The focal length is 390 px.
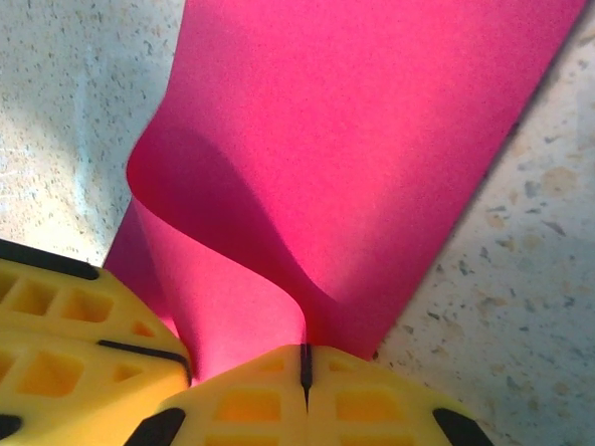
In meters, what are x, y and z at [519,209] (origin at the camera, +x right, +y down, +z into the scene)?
(0.037, -0.002, 0.065)

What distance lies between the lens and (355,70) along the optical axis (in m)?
0.077

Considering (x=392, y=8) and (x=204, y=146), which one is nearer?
(x=392, y=8)

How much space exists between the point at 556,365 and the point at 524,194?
1.17 inches

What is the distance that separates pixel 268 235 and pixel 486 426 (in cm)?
6.2

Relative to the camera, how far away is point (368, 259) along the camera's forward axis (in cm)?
8.4

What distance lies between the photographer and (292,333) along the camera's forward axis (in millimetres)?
99

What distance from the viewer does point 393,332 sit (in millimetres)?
86

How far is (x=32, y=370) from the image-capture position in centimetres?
8.5

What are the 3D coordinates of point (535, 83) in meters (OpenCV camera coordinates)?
(0.037, -0.022, 0.060)

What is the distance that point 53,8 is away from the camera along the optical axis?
0.552 ft

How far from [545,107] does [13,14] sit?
0.808 feet

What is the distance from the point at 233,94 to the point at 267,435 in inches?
3.04

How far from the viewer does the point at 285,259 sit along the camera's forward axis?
9.8 cm

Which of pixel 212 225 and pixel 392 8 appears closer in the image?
pixel 392 8

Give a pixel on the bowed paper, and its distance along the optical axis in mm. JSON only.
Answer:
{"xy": [361, 127], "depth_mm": 79}

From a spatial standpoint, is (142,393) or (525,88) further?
(142,393)

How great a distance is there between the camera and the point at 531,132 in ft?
0.203
